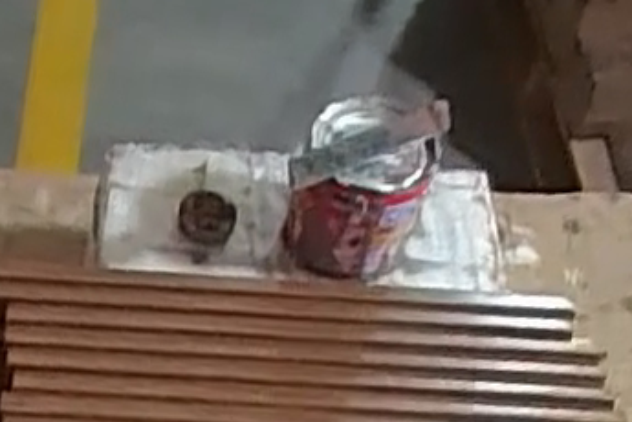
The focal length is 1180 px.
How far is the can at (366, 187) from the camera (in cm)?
59.4
